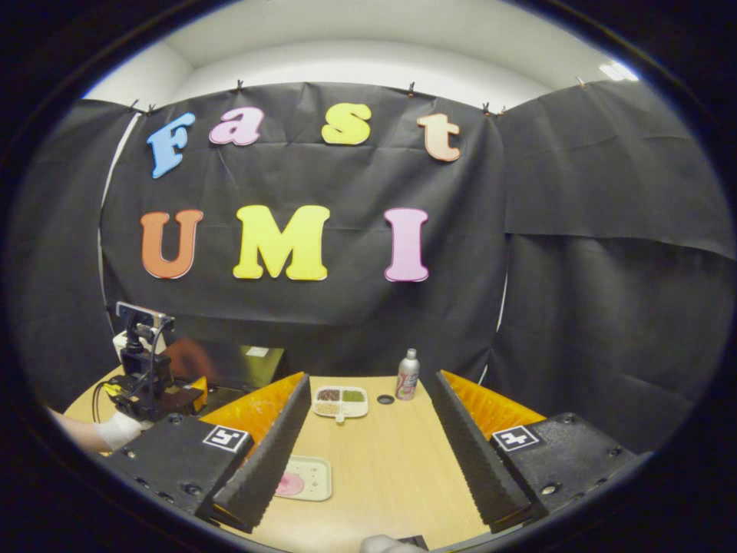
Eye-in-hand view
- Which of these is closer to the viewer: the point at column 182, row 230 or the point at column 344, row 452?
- The point at column 344, row 452.
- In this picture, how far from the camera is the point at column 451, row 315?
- 38.2 in.
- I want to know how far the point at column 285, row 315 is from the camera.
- 34.5 in.
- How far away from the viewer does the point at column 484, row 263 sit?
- 38.2 in.
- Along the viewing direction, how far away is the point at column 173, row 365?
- 17.0 in.
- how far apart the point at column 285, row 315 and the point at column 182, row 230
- 21.7 in.
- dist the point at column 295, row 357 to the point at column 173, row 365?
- 20.1 in.
